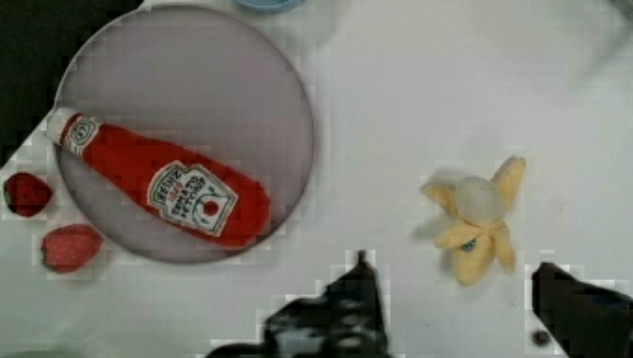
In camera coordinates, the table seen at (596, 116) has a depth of 55.6 cm.
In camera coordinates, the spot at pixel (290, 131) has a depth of 57.9 cm.
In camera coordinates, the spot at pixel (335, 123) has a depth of 57.9 cm.
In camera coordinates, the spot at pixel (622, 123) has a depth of 55.5 cm.
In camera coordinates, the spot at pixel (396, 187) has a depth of 56.7 cm.
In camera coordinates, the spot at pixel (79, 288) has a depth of 58.3 cm.
